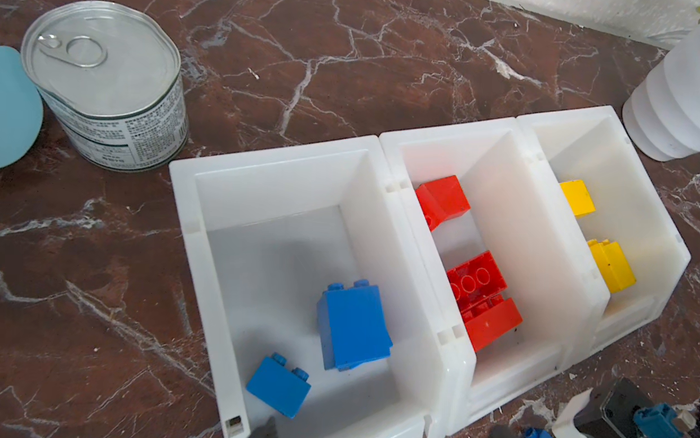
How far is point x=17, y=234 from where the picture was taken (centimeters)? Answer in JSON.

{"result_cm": 24.5}

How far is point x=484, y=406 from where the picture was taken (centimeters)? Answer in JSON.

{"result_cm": 24.3}

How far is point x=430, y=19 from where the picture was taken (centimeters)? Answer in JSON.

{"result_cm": 42.4}

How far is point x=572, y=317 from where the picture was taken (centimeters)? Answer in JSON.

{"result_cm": 25.8}

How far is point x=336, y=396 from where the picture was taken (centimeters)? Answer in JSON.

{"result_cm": 25.4}

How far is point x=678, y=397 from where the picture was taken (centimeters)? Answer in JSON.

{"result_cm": 33.3}

